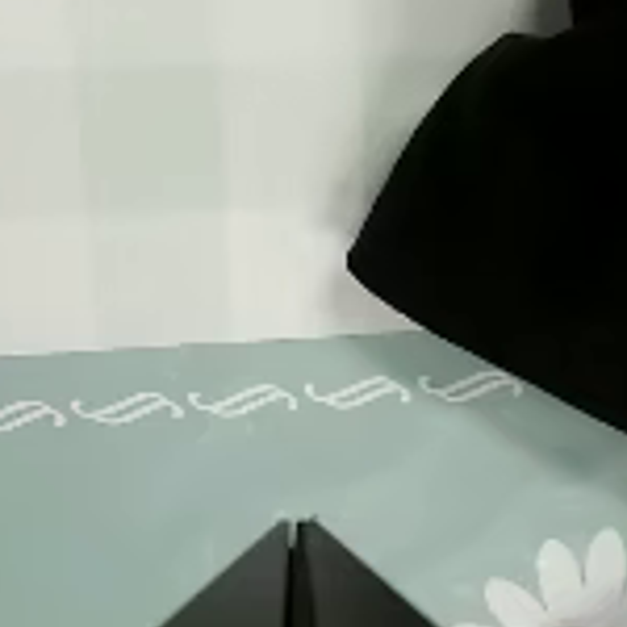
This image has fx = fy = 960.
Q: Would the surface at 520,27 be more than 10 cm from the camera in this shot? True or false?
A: true
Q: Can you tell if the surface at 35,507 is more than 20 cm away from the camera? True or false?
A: true
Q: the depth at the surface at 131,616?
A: 31.1 cm
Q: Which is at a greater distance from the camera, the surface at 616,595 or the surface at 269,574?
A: the surface at 616,595
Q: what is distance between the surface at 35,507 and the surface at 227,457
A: 6.3 cm
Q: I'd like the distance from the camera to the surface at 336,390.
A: 31.0 cm
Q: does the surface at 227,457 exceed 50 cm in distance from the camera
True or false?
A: false
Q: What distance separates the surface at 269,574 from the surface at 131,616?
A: 16.8 cm
